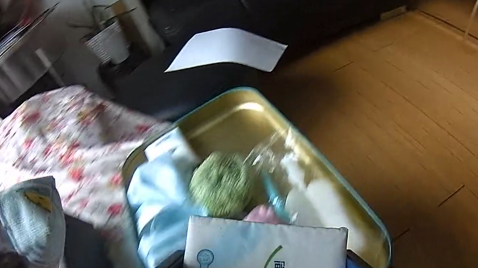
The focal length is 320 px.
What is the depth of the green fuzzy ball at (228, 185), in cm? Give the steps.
Actual size ≈ 6.1 cm
Edges: (189, 182), (252, 187)
Apparent size = √((252 − 189)² + (187 − 182)²) = 63 px
Distance = focal length × actual size ÷ apparent size = 320 × 6.1 ÷ 63 = 31.0 cm
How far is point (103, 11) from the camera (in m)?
0.944
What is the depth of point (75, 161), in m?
0.425
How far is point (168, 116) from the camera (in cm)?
61.5
